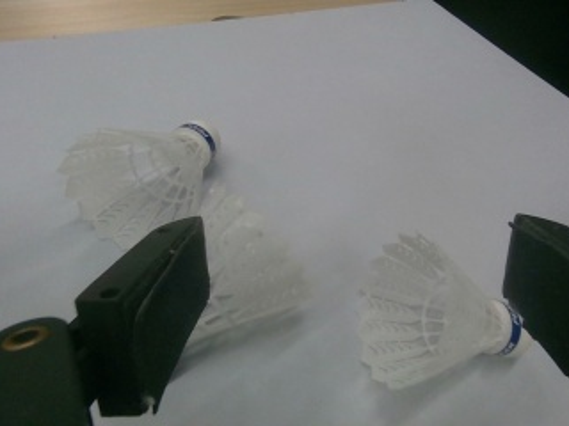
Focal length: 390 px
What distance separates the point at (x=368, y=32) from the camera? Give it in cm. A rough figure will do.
37
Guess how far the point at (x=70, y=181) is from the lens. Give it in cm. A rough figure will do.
19
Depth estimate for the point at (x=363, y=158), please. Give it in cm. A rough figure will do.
26
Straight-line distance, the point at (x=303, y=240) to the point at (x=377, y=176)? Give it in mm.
75
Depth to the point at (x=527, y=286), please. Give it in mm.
82
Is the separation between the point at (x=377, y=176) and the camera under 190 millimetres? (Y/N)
N
